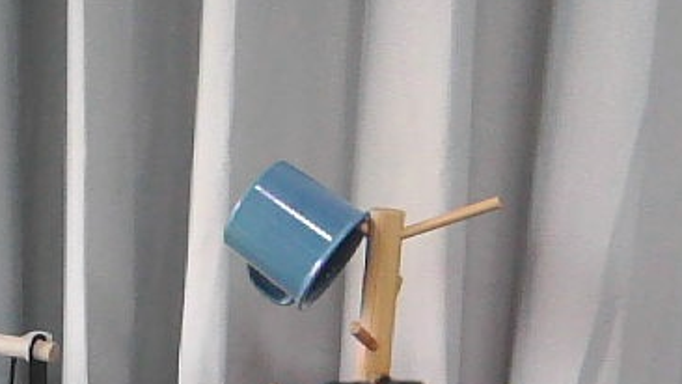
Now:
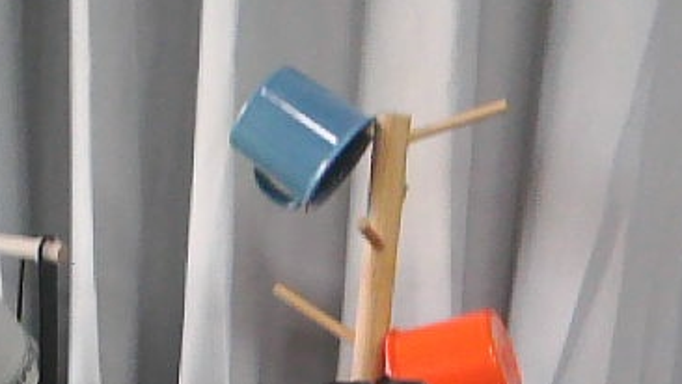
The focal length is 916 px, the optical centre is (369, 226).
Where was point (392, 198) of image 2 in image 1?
[385, 297]
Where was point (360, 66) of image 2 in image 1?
[355, 159]
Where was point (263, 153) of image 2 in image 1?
[257, 251]
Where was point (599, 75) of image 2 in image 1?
[593, 173]
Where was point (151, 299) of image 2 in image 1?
out of view
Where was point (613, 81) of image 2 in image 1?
[608, 179]
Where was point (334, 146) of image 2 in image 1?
[328, 243]
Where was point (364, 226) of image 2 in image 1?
[357, 328]
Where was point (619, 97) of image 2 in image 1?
[614, 195]
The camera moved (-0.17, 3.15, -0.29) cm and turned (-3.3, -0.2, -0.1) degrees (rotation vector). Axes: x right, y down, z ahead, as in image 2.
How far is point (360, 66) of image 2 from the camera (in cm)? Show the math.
In image 1: (355, 159)
Lens distortion: small
Without the rotation = (355, 159) rotated by (3.3, 0.2, 0.1) degrees = (358, 106)
Shift in y = 106 - 66 = 40 px
Pixels from centre = 106 - 226 = -120 px
Depth = (focal length * move down - pixels from centre * move ahead) / shift = (916 * 3.15 - (-120) * (-0.29)) / 40 = (2885.4 - 34.8) / 40 = 2850.6 / 40 = 71.3 cm
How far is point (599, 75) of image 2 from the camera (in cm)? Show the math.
In image 1: (593, 173)
Lens distortion: small
Without the rotation = (593, 173) rotated by (3.3, 0.2, 0.1) degrees = (598, 120)
Shift in y = 120 - 75 = 45 px
Pixels from centre = 120 - 226 = -106 px
Depth = (focal length * move down - pixels from centre * move ahead) / shift = (916 * 3.15 - (-106) * (-0.29)) / 45 = (2885.4 - 30.74) / 45 = 2854.66 / 45 = 63.4 cm
